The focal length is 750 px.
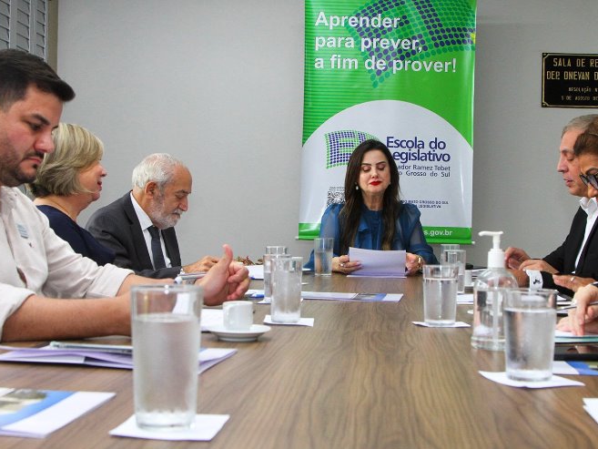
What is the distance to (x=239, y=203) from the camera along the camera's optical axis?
18.6 feet

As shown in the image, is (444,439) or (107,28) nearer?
(444,439)

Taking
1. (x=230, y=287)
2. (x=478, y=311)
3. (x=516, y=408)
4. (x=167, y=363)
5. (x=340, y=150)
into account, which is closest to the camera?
(x=167, y=363)

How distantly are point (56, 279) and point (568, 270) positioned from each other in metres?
2.68

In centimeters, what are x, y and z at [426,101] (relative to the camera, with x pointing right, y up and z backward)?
(88, 85, -518)

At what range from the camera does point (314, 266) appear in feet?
12.1

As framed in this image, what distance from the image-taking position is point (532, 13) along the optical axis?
560 cm

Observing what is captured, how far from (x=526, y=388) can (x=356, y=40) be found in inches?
170

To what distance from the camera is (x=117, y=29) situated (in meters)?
5.69

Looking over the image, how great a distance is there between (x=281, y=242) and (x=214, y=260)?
7.89 feet

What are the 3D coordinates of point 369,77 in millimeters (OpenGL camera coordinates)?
(486, 1017, -5187)

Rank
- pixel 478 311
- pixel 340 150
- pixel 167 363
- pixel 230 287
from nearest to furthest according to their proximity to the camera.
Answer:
pixel 167 363
pixel 478 311
pixel 230 287
pixel 340 150

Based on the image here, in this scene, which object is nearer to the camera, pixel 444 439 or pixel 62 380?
pixel 444 439

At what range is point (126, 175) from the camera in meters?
5.71

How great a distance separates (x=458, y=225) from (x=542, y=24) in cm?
172

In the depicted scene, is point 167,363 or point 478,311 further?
point 478,311

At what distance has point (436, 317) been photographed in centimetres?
181

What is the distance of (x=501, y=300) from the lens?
1455 mm

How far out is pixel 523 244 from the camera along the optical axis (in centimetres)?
566

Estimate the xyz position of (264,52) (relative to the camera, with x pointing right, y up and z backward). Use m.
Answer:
(-0.26, 1.30, -5.65)

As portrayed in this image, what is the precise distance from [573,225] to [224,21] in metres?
3.07

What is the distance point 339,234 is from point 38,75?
2.56 meters

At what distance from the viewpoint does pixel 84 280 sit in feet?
7.03
